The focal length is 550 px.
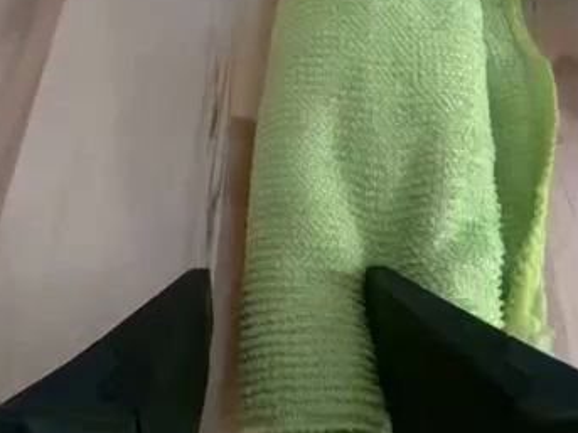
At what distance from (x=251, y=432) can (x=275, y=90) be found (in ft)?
0.228

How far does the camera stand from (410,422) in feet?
0.285

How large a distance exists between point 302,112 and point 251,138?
0.015 meters

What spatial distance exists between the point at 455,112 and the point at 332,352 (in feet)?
0.186

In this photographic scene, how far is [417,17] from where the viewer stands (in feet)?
0.410

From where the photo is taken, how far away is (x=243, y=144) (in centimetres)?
12.2

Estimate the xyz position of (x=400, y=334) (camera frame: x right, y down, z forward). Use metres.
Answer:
(0.017, 0.018, 0.088)

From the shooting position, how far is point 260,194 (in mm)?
110

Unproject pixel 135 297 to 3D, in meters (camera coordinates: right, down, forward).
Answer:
(-0.029, 0.015, 0.101)

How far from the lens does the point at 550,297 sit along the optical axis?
13.5 cm

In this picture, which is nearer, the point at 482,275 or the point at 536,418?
the point at 536,418

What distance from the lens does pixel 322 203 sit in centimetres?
10.8

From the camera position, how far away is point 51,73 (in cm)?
11.2

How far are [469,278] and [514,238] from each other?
3.2 centimetres

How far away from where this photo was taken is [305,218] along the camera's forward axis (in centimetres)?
10.6

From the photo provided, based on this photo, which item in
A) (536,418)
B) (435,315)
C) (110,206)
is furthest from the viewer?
(110,206)

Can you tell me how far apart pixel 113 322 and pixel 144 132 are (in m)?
0.041

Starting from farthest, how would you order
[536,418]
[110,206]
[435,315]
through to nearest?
1. [110,206]
2. [435,315]
3. [536,418]

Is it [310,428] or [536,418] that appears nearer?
[536,418]

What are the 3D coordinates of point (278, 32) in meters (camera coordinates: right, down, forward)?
(-0.003, -0.043, 0.127)

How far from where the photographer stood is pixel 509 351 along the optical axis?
74mm

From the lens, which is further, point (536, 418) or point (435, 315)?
point (435, 315)
